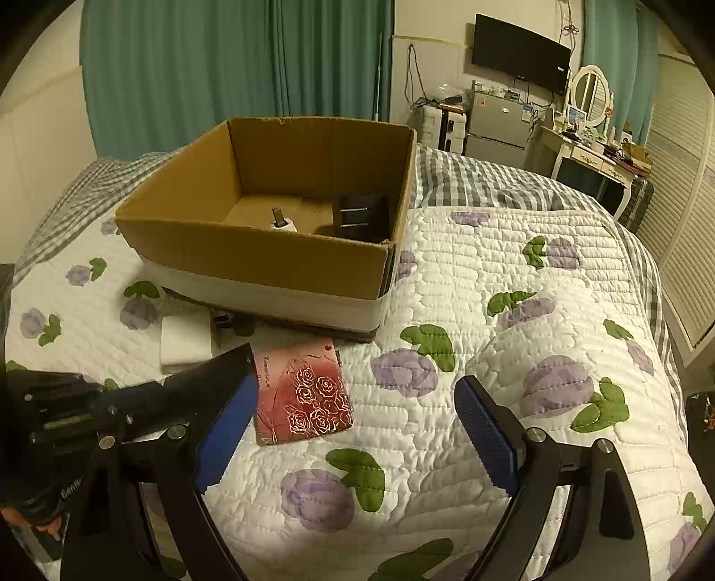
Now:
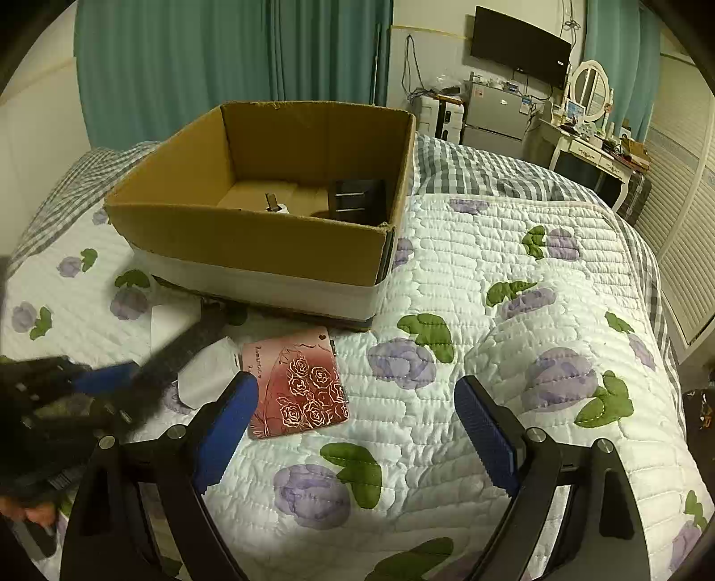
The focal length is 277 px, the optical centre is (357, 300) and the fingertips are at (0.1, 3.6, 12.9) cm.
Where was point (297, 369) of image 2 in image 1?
[304, 378]
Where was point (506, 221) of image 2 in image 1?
[507, 232]
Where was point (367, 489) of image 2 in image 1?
[371, 493]
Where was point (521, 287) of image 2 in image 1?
[521, 297]
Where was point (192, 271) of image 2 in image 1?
[201, 284]
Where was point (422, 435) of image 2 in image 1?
[424, 442]
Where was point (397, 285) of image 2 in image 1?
[399, 298]
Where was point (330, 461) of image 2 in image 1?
[336, 466]
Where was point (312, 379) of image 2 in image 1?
[318, 388]
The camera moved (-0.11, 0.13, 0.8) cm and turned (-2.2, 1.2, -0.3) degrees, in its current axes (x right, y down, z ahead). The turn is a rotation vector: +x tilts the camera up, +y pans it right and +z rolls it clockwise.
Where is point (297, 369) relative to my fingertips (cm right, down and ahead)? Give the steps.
In image 1: (304, 378)
Lens distortion: small
Without the rotation = (304, 378) rotated by (2.2, -1.2, 0.3) degrees = (298, 367)
Shift in y = 367 - 369 = -2 px, too small to triangulate
Depth by eye ≈ 17.8 cm
Right of the camera ≈ -4.0 cm
Down from the camera ≈ 4.6 cm
Offset = (right, down, depth) - fingertips = (-4.0, 4.6, 17.8) - (0.1, 3.6, 12.9) = (-4.1, 1.0, 4.9) cm
Would closing now pinch that exact spot? no
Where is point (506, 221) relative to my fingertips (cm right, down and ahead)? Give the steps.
In image 1: (507, 232)
Lens distortion: too large to triangulate
Depth by eye ≈ 26.1 cm
Right of the camera ≈ 16.3 cm
Down from the camera ≈ -8.6 cm
Offset = (right, down, depth) - fingertips = (16.3, -8.6, 26.1) - (0.1, 3.6, 12.9) = (16.2, -12.2, 13.2) cm
Would closing now pinch that exact spot? no
